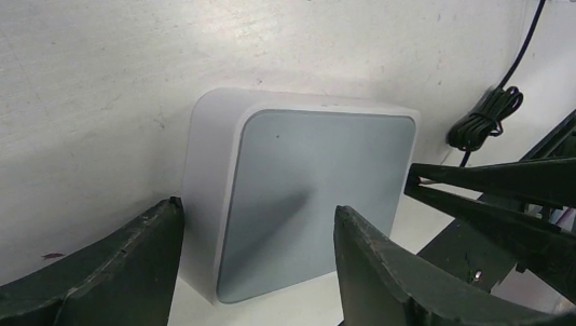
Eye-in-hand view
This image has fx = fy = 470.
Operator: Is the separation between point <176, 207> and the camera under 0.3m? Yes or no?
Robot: Yes
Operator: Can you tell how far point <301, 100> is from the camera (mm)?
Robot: Approximately 153mm
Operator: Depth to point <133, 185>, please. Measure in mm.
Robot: Approximately 138mm
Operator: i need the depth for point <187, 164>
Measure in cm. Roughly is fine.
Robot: Approximately 15cm
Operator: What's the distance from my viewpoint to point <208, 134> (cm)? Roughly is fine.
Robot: Approximately 14cm
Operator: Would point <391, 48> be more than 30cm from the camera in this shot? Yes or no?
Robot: No
